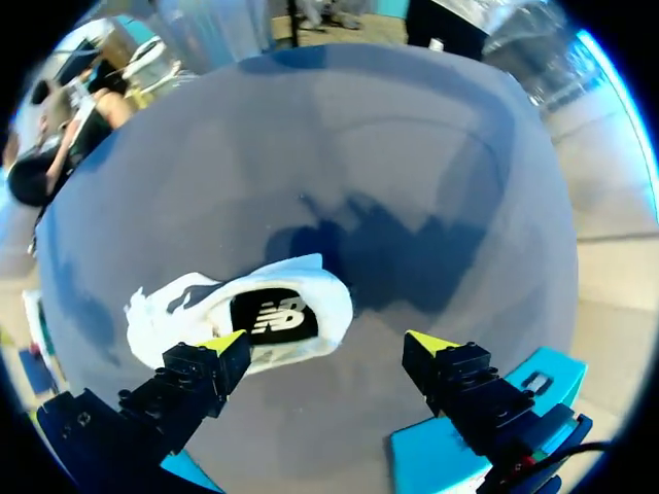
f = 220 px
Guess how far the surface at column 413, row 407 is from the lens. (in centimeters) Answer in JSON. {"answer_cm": 24.0}
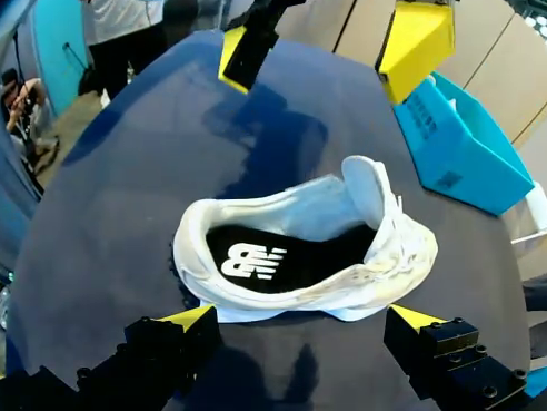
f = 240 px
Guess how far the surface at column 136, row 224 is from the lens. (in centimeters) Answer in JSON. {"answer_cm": 24.7}
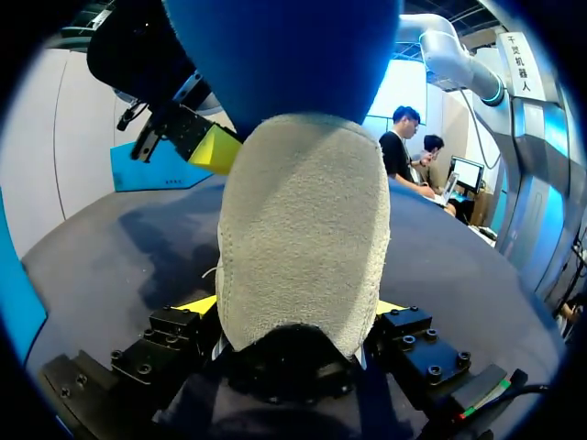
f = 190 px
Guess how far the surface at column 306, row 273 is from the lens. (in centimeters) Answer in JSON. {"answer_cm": 6.1}
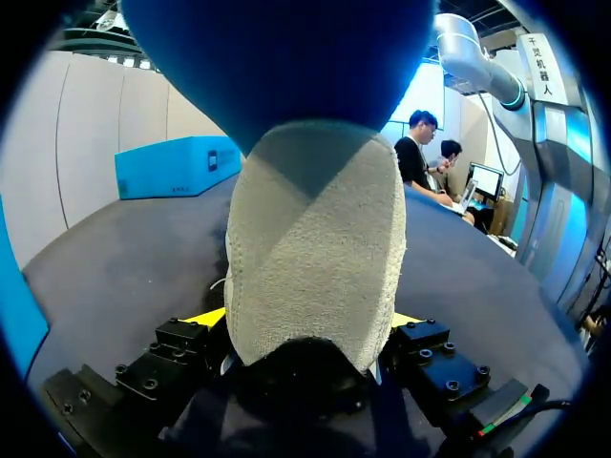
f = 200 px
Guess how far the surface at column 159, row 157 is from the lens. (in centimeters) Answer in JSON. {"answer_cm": 36.5}
